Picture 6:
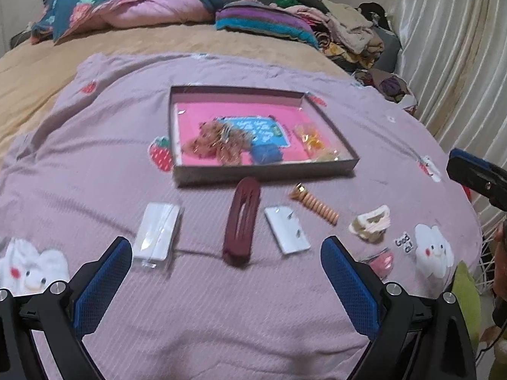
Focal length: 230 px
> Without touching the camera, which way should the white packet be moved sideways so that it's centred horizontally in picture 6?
right
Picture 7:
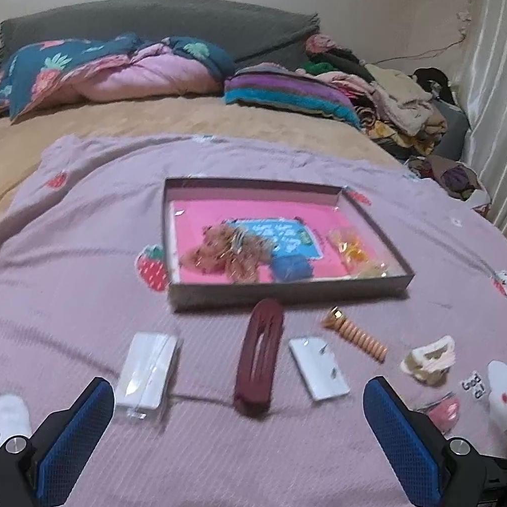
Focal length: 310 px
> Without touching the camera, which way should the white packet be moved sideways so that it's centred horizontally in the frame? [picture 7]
right
